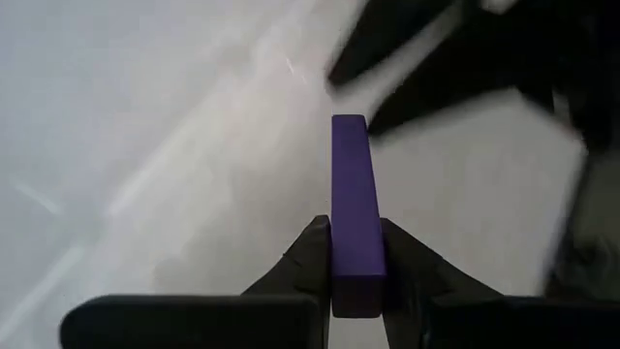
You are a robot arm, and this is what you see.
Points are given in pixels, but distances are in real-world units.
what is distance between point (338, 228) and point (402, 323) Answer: 1.1 inches
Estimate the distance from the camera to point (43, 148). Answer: 8.9 inches
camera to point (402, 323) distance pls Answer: 2.7 inches
